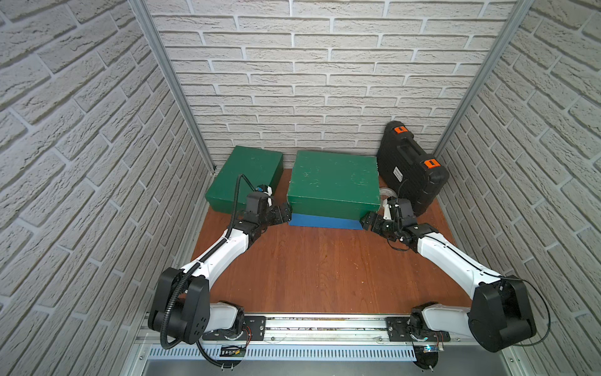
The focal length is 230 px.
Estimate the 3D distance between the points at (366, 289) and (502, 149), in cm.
69.2
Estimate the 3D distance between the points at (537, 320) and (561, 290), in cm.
13.5
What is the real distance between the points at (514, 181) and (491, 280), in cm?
47.7
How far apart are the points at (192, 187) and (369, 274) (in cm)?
88.1
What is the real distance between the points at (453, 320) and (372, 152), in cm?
84.9
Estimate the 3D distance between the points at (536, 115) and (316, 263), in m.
0.856
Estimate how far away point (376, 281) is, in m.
0.862
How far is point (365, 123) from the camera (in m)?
1.061
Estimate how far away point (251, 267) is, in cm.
89.2
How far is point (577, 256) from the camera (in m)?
0.569
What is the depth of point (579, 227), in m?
0.563
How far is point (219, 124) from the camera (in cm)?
106.9
